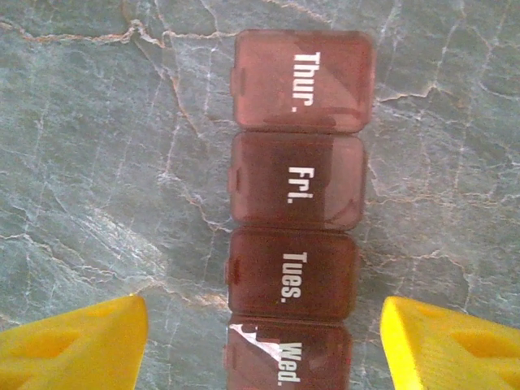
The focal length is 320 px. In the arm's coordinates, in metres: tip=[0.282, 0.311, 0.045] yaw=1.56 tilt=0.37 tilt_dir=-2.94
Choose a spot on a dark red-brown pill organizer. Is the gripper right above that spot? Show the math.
Dark red-brown pill organizer: at (296, 195)
Going straight down, the gripper lands at: (266, 301)
Error right in the image ≈ 0.010 m
Error up in the image ≈ 0.034 m
Image right, in the arm's axes = (cos(yaw), sin(yaw)) = (cos(1.56), sin(1.56)) = (0.011, 1.000)
Image up, in the arm's axes = (-sin(yaw), cos(yaw)) = (-1.000, 0.011)
Move = error right × image right + error up × image up = 0.010 × (0.011, 1.000) + 0.034 × (-1.000, 0.011) = (-0.034, 0.010) m
Target = tip + move = (0.282, 0.311) + (-0.034, 0.010) = (0.248, 0.321) m
Length of the move = √((-0.034)² + 0.010²) = 0.035 m
Lined up (within 0.02 m)? 0.035 ≥ 0.02, so no
